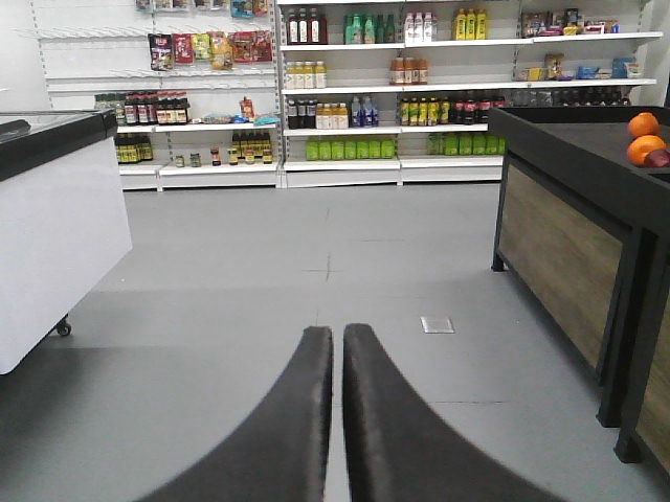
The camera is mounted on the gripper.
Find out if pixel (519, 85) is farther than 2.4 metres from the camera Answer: Yes.
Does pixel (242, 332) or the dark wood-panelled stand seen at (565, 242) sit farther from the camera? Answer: Ranking pixel (242, 332) and the dark wood-panelled stand seen at (565, 242) by depth, the farther comes out as pixel (242, 332).
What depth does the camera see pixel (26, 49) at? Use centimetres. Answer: Pixel (26, 49) is at a depth of 387.9 centimetres.
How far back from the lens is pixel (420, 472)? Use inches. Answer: Along the camera's viewing axis, pixel (420, 472) is 2.5 inches out.
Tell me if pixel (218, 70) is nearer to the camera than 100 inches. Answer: No.
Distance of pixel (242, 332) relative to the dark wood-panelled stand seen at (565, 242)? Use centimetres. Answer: From the dark wood-panelled stand seen at (565, 242) to pixel (242, 332) it is 119.5 centimetres.
